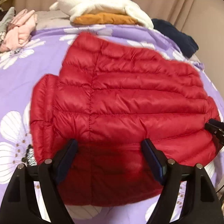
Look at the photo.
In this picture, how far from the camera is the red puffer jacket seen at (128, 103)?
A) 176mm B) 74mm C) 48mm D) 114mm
D
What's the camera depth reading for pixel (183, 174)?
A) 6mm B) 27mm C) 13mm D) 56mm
D
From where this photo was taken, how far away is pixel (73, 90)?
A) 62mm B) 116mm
B
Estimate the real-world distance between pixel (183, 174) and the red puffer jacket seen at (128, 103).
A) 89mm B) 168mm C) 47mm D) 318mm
A
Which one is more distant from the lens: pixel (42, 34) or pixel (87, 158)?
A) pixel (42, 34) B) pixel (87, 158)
A
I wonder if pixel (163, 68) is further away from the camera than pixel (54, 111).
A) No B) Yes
B
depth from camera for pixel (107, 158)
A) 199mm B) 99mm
B
